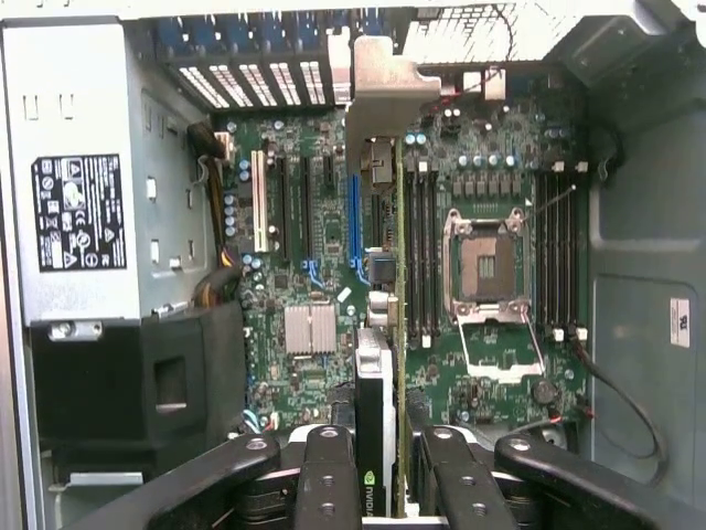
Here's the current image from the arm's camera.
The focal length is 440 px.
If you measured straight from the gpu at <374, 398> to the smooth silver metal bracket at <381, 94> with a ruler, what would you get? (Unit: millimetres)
85 mm or so.
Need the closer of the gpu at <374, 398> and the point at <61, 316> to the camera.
The gpu at <374, 398> is the nearer one.
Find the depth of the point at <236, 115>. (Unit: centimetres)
Looks like 38.1 cm.
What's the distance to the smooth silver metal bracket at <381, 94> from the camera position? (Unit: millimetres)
About 113 mm.
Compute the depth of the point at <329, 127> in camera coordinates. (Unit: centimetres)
That's 38.0 cm.
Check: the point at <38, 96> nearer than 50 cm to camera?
Yes.
